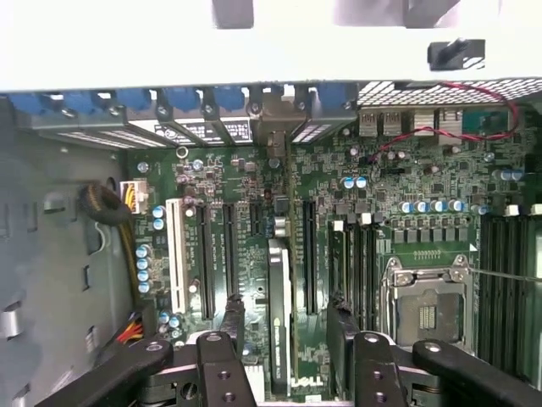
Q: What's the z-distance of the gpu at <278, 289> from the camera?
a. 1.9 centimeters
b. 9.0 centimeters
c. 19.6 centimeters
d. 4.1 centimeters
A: c.
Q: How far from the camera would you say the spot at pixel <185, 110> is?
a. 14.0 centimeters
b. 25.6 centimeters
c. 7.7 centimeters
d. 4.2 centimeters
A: a.
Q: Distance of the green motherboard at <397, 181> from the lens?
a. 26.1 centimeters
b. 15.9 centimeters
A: a.
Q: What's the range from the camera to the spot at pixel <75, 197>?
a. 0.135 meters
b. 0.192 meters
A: b.
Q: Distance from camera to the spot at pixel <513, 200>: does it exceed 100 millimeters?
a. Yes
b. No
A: a.
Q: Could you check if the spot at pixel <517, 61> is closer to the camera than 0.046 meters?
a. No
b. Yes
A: a.
